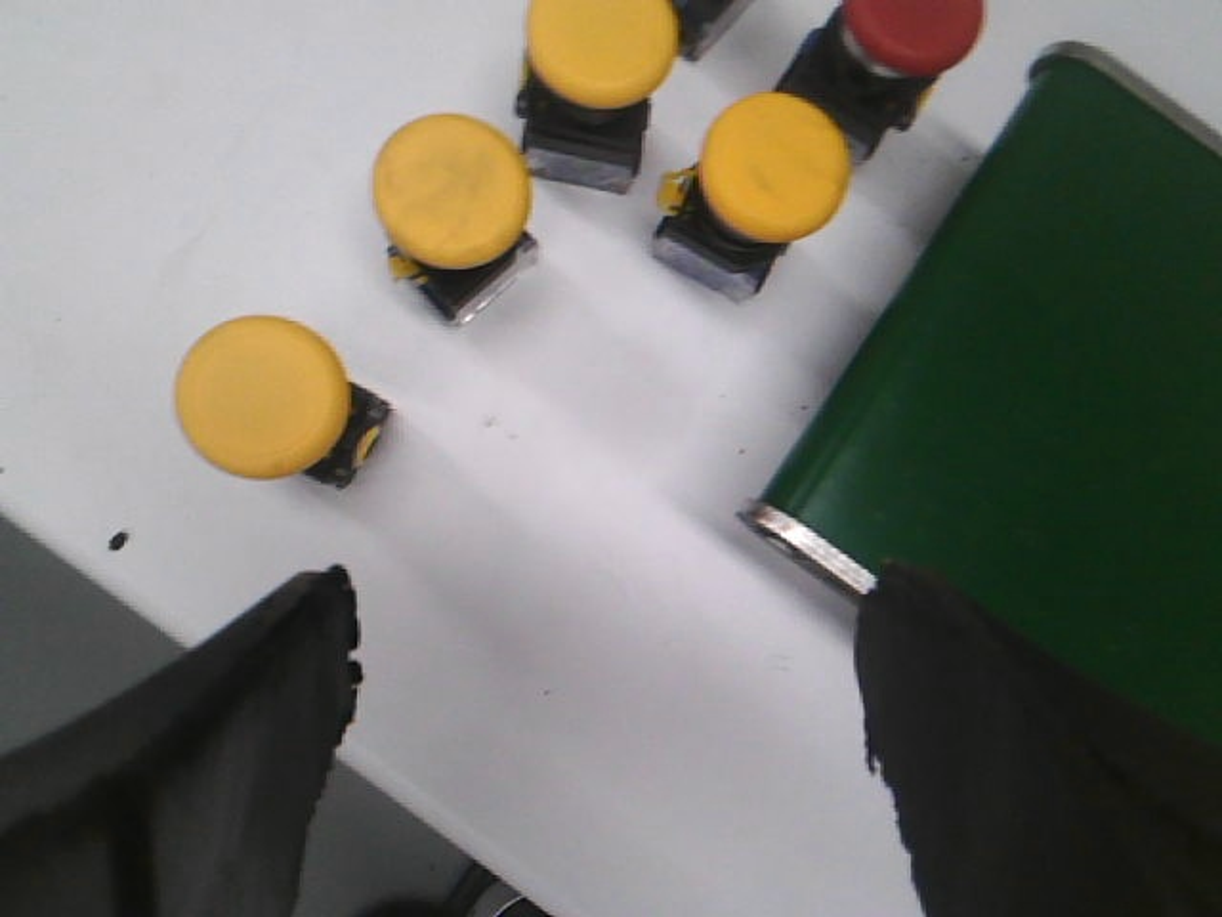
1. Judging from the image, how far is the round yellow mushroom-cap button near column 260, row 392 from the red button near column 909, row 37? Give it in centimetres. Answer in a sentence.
The actual distance between the round yellow mushroom-cap button near column 260, row 392 and the red button near column 909, row 37 is close to 18.3 cm.
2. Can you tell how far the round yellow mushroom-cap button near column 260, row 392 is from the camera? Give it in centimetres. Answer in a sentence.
The estimated depth of the round yellow mushroom-cap button near column 260, row 392 from the camera is 21.4 cm.
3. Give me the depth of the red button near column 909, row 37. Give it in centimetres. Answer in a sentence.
The z-distance from the camera to the red button near column 909, row 37 is 24.2 cm.
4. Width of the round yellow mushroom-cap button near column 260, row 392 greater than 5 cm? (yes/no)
no
